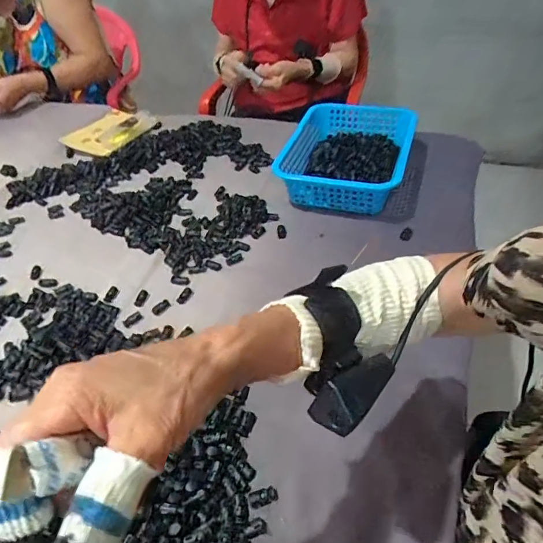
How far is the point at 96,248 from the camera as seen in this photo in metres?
0.779

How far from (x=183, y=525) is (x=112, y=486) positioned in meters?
0.292

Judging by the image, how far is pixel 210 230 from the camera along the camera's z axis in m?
0.779

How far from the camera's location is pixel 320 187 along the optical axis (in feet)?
2.503

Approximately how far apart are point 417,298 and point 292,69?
880 millimetres

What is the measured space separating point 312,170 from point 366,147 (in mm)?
110

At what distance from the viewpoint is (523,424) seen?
32.0 centimetres

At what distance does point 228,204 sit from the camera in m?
0.809

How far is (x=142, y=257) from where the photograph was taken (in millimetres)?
748

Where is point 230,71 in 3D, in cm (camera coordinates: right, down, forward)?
(-10.1, -48.8, 107.8)

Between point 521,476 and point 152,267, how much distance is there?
1.874 feet

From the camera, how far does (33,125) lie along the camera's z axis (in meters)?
1.150

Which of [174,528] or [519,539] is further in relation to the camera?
[174,528]

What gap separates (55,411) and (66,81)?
1422 millimetres

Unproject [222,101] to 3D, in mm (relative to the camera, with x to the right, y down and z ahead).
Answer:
(-131, -454, 1183)

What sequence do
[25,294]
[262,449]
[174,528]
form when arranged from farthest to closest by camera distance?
[25,294], [262,449], [174,528]

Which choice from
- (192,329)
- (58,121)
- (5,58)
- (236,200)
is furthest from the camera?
(5,58)

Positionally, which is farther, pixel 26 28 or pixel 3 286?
pixel 26 28

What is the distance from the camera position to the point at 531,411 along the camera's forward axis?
12.08 inches

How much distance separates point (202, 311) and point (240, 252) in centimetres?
13.4

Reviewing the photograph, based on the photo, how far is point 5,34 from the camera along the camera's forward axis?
1.263m

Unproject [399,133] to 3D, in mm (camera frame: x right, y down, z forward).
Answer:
(261, -282, 901)

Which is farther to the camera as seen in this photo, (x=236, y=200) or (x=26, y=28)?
(x=26, y=28)
